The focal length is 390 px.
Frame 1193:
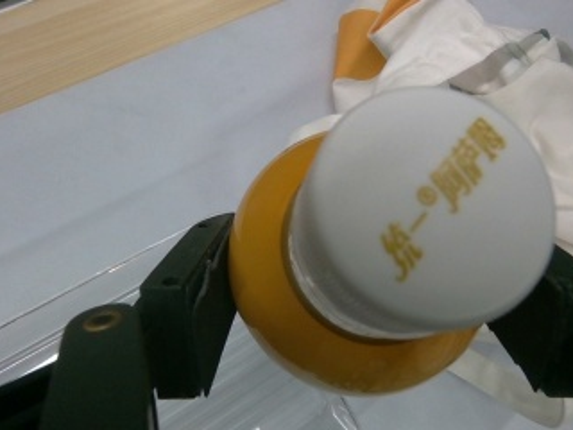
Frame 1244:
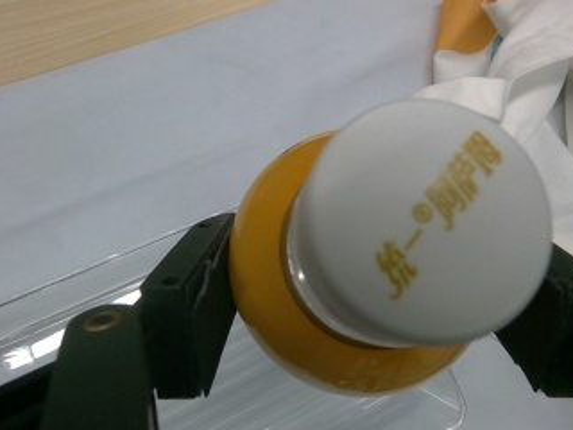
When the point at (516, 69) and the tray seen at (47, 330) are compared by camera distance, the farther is the tray seen at (47, 330).
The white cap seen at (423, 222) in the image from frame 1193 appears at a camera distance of 1.8 inches.
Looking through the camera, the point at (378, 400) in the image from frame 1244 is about 10.8 inches away.
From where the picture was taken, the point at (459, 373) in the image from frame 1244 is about 11.0 inches away.
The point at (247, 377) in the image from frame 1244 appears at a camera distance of 10.7 inches.
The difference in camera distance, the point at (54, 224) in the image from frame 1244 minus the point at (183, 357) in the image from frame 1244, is 8.2 inches.
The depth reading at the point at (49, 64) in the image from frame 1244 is 11.8 inches.
